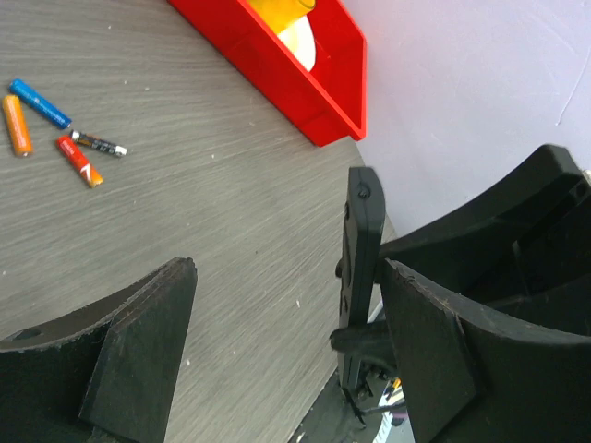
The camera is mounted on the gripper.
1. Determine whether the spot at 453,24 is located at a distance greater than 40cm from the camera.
yes
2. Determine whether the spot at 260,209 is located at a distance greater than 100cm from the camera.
no
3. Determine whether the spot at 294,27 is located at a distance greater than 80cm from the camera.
no
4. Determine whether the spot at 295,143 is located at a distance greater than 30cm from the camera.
yes
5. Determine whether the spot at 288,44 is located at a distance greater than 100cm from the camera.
no
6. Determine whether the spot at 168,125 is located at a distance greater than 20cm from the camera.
yes
